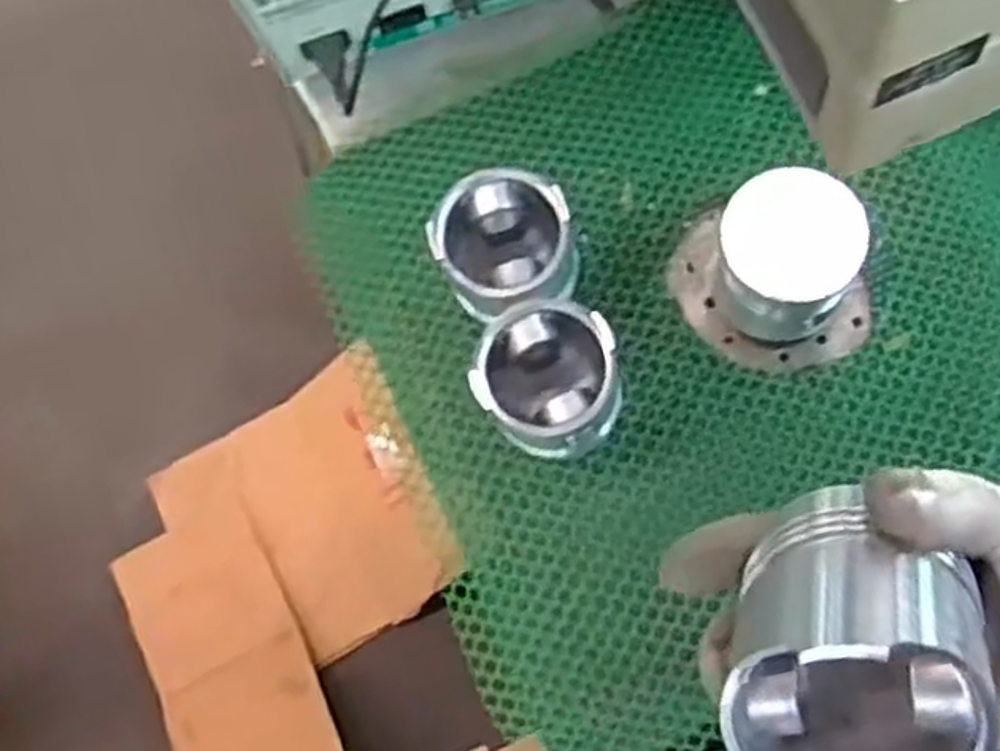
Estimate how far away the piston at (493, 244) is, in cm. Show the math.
Edges: (480, 170), (521, 302)
Physical size ≈ 8.0 cm
Size in pixels = sqrt((521 - 480)^2 + (302 - 170)^2) = 138 px
Focal length ≈ 1080 px
Depth = focal length * physical size / size in pixels = 1080 * 8.0 / 138 = 62.6 cm
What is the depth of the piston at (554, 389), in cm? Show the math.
Edges: (548, 299), (548, 460)
Physical size ≈ 9.0 cm
Size in pixels = 460 - 299 = 161 px
Depth = focal length * physical size / size in pixels = 1080 * 9.0 / 161 = 60.4 cm
